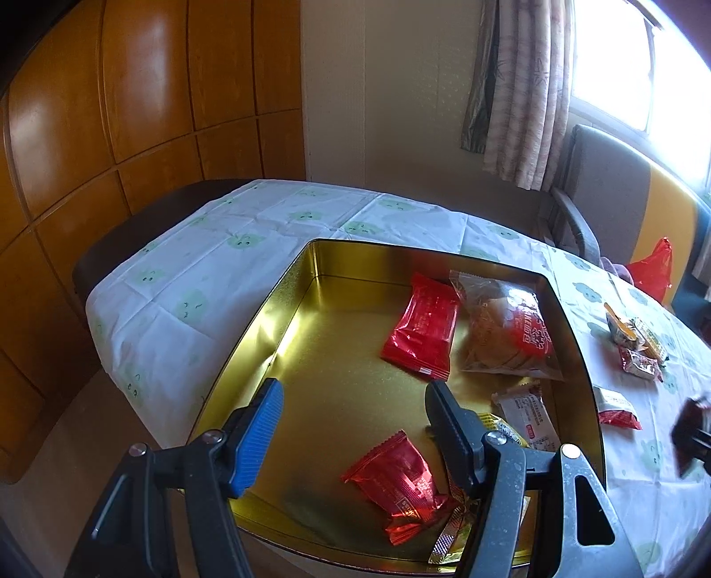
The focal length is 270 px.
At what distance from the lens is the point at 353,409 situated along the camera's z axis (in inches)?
8.16

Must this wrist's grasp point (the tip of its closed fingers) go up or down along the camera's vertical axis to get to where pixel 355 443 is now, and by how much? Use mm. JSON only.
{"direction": "down", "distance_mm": 65}

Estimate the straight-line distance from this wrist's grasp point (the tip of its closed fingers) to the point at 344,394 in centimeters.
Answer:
9.3

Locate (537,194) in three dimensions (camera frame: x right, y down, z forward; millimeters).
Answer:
(907, -562, 1022)

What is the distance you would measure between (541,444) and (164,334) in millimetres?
388

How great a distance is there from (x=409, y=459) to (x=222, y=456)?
13.2 cm

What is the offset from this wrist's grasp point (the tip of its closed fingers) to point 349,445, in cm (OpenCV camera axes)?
(-0.2, 6.6, 5.5)

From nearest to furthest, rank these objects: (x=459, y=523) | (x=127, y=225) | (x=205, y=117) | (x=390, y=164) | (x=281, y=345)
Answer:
(x=459, y=523) < (x=281, y=345) < (x=127, y=225) < (x=205, y=117) < (x=390, y=164)

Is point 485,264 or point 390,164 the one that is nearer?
point 485,264

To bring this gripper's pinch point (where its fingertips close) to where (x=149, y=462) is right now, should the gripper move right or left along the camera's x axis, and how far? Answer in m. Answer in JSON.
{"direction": "left", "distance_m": 0.057}

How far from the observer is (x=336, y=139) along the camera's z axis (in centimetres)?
139.3

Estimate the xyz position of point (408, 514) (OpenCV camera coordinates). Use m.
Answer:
(0.033, 0.122, 0.127)

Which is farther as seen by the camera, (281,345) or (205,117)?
(205,117)

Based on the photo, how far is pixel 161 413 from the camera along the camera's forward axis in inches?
7.73

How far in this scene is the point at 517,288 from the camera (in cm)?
23.1

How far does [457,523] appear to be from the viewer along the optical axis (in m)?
0.126

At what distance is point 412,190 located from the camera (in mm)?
1380

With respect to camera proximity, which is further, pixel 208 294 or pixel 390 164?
pixel 390 164

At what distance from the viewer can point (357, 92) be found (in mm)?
1140

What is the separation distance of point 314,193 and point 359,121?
1.077 m

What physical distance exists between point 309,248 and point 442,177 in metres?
1.249

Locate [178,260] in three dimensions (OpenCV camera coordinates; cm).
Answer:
(-28.2, -8.0, 37.4)

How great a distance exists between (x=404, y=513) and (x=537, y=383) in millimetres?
164

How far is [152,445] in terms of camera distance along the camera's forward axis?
175mm

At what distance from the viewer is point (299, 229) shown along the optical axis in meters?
0.421

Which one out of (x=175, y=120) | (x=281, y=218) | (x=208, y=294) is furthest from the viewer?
(x=175, y=120)

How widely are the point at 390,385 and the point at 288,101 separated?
5.397 feet
